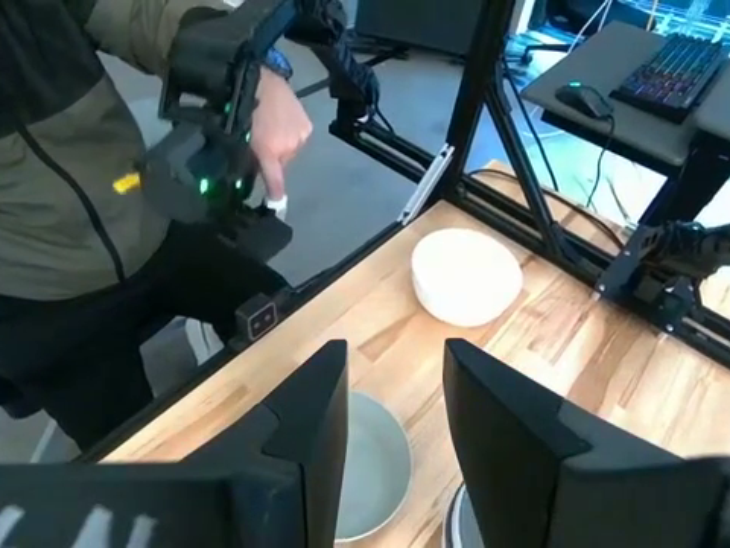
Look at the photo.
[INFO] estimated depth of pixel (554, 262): 81.0 cm.
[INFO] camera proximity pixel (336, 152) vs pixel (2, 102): Pixel (2, 102).
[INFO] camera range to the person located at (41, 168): 69.2 cm.
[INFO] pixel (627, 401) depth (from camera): 65.4 cm.
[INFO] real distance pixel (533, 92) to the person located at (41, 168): 93.6 cm.
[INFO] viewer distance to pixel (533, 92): 106.6 cm.
